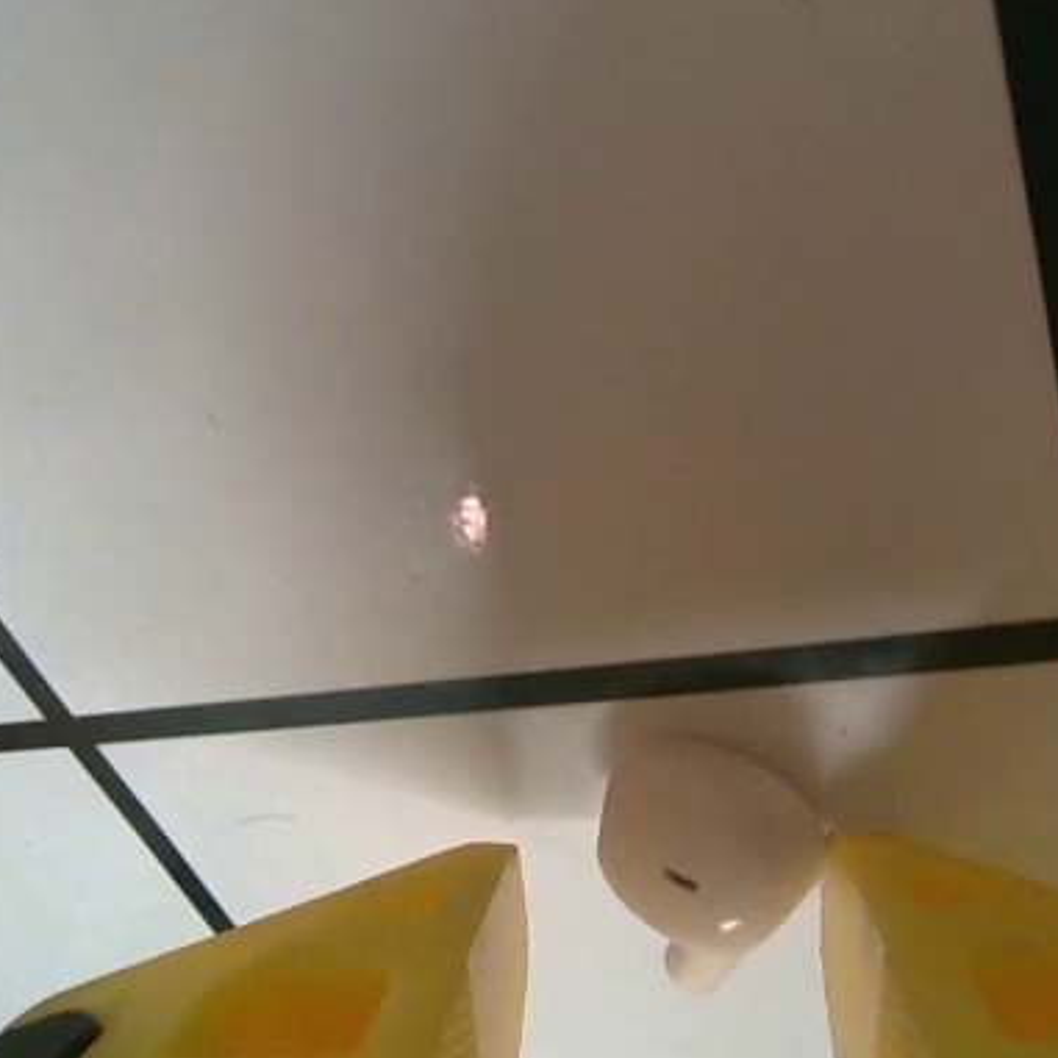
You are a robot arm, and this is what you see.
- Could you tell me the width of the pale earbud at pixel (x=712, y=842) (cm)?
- 1.8 centimetres
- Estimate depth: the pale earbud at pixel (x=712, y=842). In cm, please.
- 8.8 centimetres
